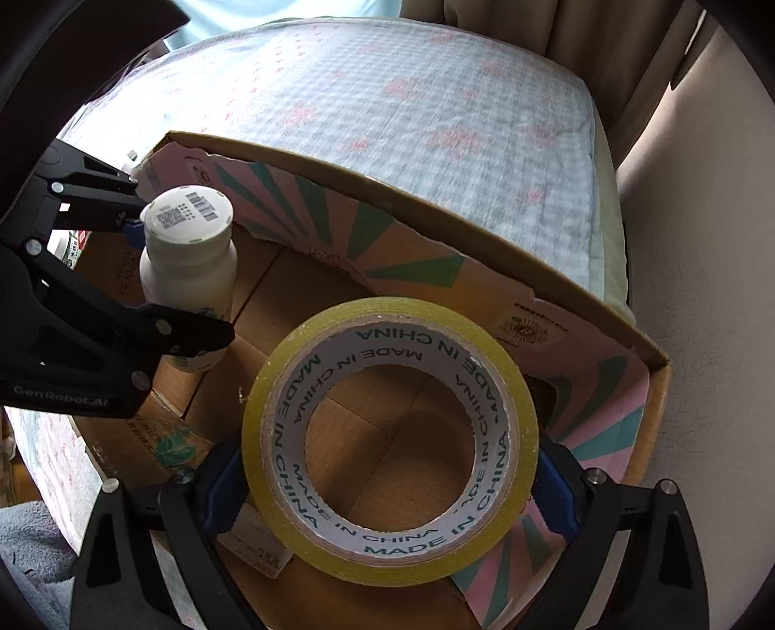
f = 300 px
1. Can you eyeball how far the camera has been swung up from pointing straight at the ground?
17°
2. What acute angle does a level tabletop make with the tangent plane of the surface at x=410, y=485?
4°
